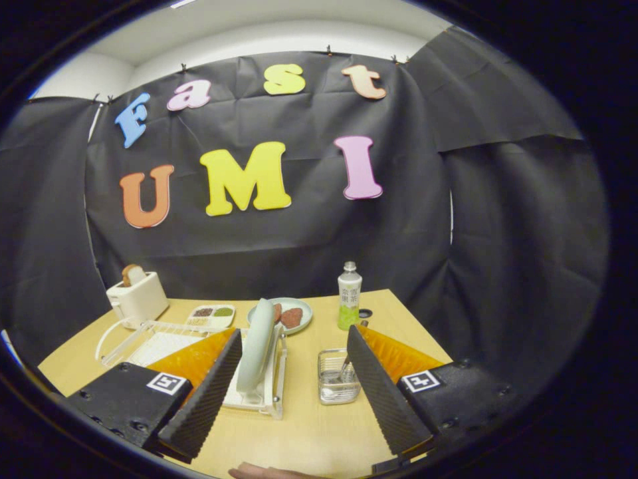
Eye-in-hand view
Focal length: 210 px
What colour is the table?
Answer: The table is a light tan wood colour.
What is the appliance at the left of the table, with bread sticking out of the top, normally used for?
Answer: It is normally used for toasting slices of bread.
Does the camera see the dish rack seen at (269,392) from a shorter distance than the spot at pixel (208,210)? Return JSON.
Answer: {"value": true}
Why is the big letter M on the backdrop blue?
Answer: It isn't blue; it's yellow.
